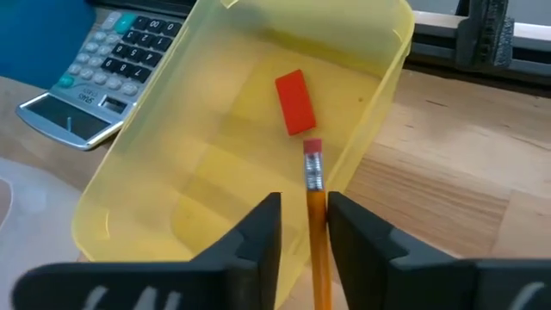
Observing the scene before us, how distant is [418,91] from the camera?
0.578ft

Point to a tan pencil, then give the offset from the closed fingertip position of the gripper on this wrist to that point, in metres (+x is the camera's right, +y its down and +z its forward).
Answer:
[316,216], offset (0.002, 0.004, -0.008)

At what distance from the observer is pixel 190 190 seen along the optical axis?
21.8cm

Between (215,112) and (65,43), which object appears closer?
(215,112)

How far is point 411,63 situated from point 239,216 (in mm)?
155

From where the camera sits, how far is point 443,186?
6.22 inches

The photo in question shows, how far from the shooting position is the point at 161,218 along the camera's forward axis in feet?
0.707

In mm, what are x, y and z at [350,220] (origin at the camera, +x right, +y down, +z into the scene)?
(20, 18, 79)

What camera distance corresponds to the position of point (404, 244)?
0.214 feet

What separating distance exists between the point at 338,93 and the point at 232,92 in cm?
8.4

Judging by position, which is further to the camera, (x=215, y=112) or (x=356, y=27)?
(x=215, y=112)

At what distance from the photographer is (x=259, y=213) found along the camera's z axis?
8.2cm

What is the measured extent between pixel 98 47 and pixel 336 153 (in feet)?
0.854

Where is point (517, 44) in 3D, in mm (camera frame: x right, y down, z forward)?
(124, -58, 144)

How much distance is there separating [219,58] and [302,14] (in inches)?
2.68

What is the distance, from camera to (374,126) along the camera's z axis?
0.170m

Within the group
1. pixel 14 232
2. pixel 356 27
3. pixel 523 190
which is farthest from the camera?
pixel 14 232

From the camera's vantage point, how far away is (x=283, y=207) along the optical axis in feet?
0.616
